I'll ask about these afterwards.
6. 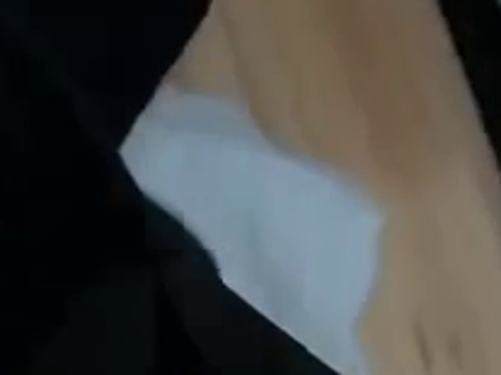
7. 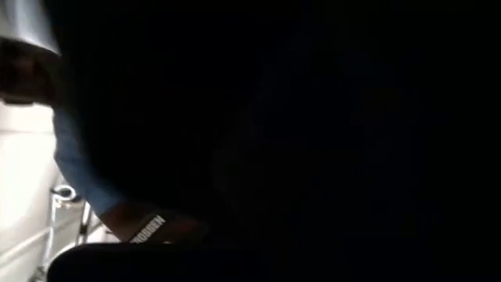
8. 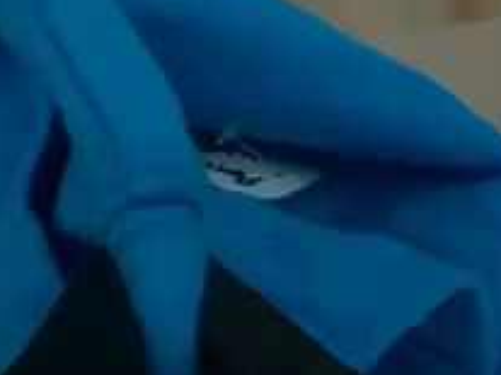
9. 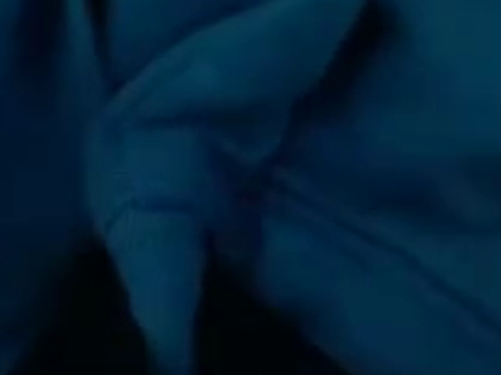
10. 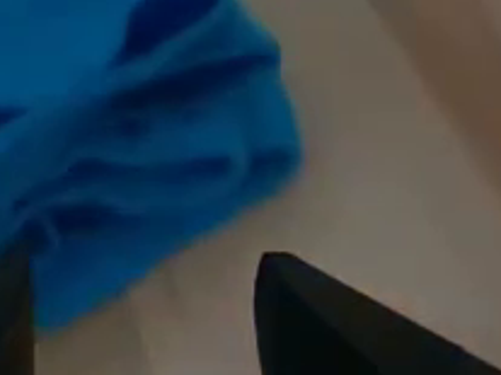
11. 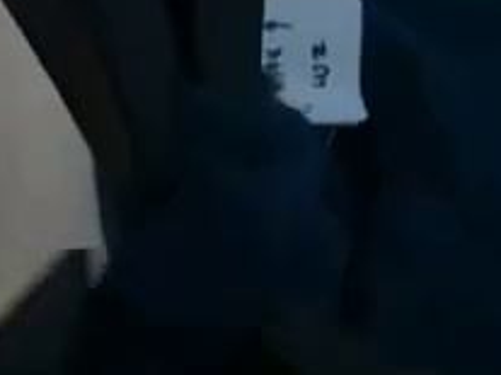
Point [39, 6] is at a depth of 3.0 inches.
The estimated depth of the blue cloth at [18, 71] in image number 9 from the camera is 4.1 inches.
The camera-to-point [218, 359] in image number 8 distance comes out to 3.0 inches.
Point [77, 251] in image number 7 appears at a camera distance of 1.4 inches.
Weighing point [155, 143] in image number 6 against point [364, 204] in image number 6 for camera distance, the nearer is point [155, 143] in image number 6.
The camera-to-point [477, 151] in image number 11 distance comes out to 10.1 inches.
